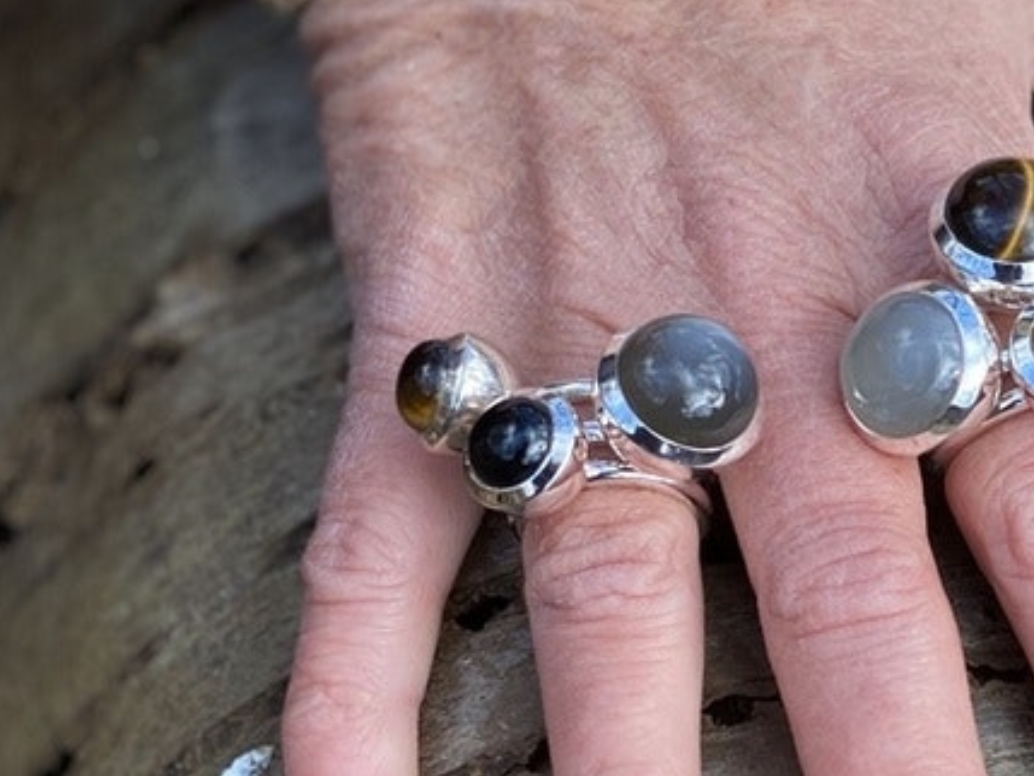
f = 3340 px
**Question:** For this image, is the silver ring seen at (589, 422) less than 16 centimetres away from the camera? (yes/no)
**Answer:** no

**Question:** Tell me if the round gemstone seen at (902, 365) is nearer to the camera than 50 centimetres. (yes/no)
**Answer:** yes

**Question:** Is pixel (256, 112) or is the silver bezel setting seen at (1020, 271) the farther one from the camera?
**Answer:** pixel (256, 112)

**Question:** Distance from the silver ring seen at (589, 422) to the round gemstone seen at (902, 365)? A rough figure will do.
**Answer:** 3 centimetres

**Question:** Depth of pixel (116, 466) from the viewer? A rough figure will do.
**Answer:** 41 centimetres

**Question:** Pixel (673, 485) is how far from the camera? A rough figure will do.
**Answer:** 35 centimetres

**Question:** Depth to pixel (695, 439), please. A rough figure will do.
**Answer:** 34 centimetres

